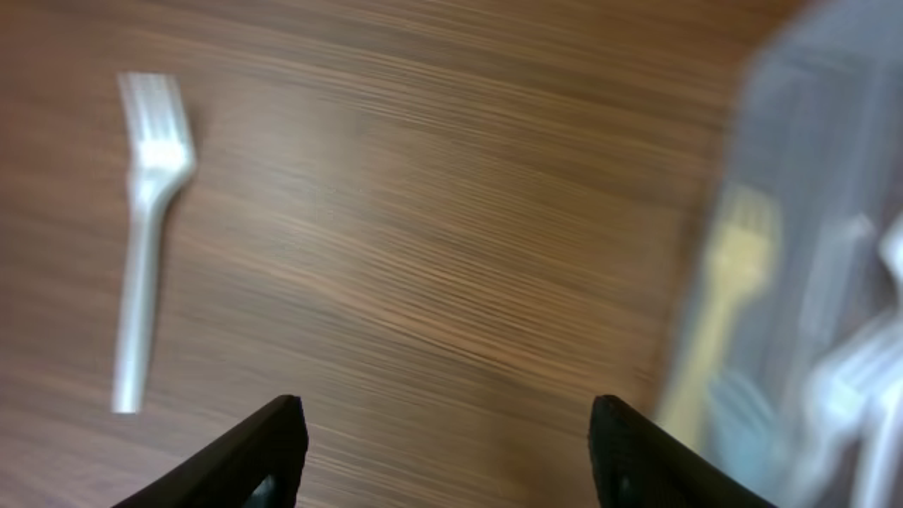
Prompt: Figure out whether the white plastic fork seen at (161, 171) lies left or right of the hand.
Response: The white plastic fork seen at (161, 171) lies to the gripper's left.

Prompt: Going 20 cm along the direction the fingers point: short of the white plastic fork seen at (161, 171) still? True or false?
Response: false

